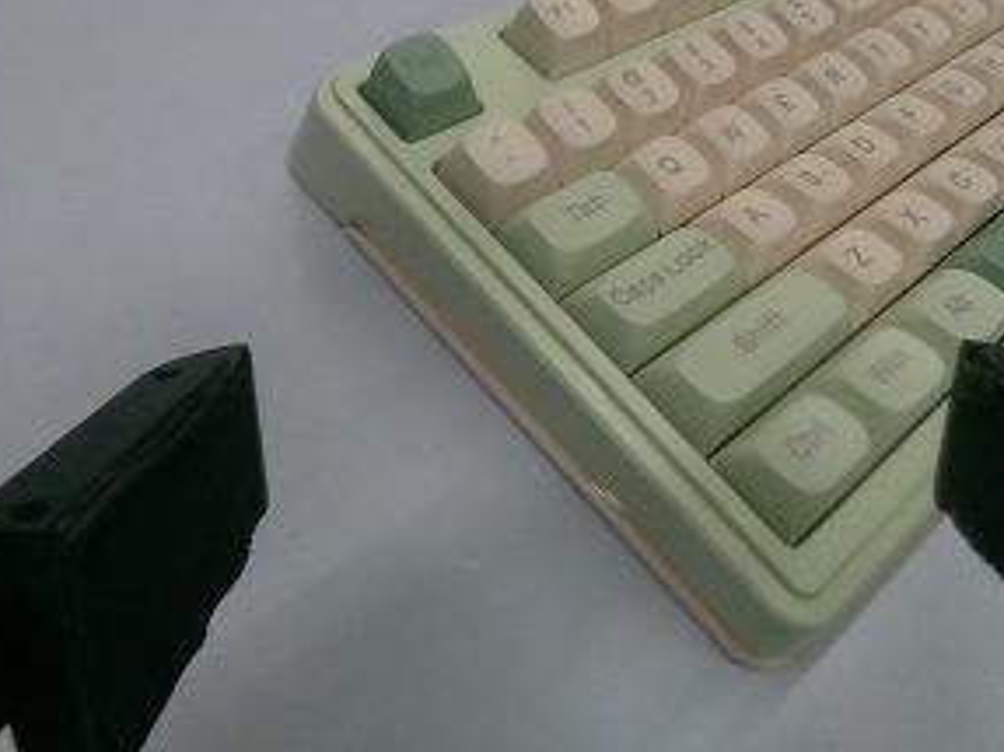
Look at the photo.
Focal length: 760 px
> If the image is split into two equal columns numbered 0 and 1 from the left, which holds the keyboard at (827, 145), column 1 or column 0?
Column 1.
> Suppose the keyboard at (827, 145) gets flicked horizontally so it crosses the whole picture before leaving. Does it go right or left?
Left.
